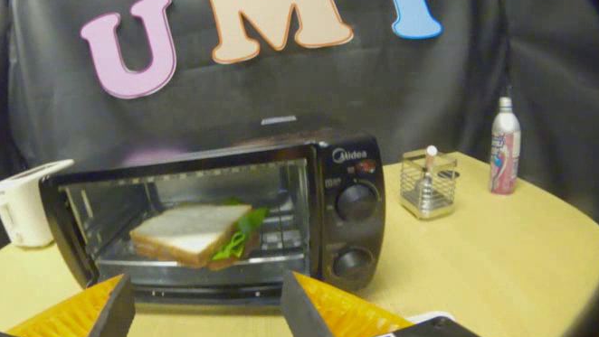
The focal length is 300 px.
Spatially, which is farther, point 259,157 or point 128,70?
point 128,70

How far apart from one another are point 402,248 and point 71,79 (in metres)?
0.941

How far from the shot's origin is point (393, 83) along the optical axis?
70.7cm

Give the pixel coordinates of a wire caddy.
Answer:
(427,184)

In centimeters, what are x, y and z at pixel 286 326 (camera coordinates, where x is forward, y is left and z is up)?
(26.9, 0.1, -18.7)

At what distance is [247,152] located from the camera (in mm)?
236

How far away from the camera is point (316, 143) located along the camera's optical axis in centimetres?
24.0

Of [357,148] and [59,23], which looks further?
[59,23]

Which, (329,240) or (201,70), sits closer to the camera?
(329,240)

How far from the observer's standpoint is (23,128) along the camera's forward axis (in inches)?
24.86

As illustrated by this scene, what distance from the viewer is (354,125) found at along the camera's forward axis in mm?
733

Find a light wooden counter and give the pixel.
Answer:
(490, 260)

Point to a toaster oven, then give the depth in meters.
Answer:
(219, 215), 0.309 meters

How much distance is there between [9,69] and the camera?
563mm

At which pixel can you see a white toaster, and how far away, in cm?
[25,201], 37.3 cm

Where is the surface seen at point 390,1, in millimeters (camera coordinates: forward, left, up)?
(635, -279, 481)

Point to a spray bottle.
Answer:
(506, 146)

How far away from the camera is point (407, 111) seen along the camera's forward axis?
73.2 cm

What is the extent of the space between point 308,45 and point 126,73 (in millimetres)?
486

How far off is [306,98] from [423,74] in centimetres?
33.5

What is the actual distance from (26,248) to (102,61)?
1.995 ft

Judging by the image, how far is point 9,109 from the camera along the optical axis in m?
0.596
